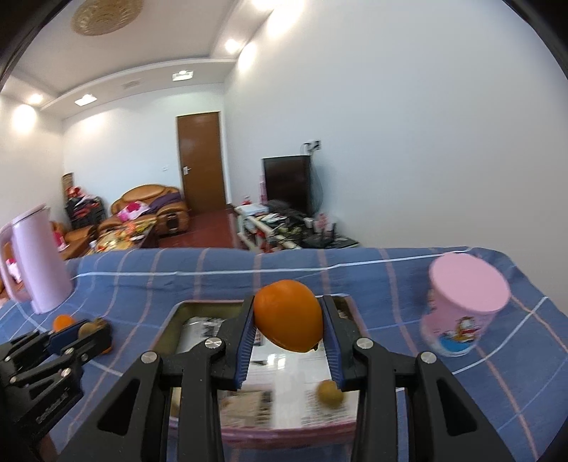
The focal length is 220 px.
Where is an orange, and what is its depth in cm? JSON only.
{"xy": [287, 308], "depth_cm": 9.9}
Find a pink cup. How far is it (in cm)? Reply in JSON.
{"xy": [470, 291], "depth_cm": 15.4}
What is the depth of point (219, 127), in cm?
379.3
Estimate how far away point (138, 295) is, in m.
0.290
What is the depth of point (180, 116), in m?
3.330
